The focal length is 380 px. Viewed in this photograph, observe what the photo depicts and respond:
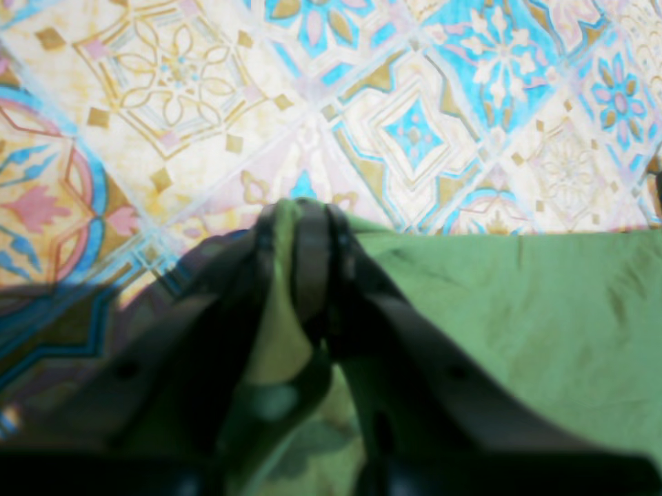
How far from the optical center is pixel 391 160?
0.196 meters

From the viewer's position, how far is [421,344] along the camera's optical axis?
7.2 cm

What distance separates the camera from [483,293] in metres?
0.193

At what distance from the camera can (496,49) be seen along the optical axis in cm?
23.9

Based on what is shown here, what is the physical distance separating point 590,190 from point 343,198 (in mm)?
188

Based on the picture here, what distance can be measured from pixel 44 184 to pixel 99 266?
36mm

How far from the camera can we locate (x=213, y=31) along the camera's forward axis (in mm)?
163

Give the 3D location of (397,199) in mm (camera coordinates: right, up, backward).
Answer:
(33, 25, -195)

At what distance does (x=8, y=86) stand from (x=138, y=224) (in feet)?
0.220

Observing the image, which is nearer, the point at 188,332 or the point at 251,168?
the point at 188,332

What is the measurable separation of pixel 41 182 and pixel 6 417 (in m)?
0.083

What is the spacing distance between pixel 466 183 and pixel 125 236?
0.578 feet

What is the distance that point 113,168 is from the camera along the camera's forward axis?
139 mm

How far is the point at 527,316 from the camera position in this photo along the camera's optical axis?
0.203 meters

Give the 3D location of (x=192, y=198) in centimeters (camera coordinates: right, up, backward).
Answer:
(-5.7, 2.0, -15.1)

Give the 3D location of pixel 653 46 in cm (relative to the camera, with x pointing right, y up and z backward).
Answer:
(26.1, 16.4, -32.3)

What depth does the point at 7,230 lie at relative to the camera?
0.123 meters

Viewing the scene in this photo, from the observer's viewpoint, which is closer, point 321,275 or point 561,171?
point 321,275

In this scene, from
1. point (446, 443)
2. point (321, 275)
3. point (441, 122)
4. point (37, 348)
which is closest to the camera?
point (446, 443)

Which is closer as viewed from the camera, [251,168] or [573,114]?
[251,168]

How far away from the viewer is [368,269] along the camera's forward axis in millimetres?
96

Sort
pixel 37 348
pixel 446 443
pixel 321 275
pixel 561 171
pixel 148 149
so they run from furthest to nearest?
pixel 561 171, pixel 148 149, pixel 37 348, pixel 321 275, pixel 446 443

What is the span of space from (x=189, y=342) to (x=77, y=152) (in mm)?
109
